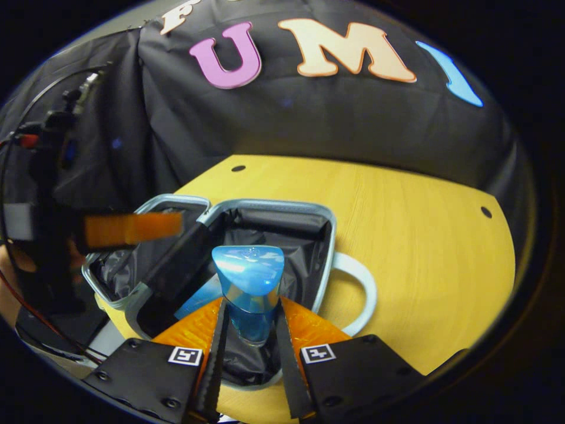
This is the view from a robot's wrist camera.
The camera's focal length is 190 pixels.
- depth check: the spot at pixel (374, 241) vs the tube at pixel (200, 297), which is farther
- The spot at pixel (374, 241).
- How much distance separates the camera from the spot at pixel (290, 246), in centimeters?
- 33.0 centimeters.
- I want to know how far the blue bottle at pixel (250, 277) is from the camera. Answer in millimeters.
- 96 millimeters.
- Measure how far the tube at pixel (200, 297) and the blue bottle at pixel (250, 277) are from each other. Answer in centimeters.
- 22.3 centimeters.
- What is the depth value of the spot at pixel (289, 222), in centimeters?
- 33.7 centimeters.
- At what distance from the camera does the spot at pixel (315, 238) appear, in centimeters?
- 32.7 centimeters.
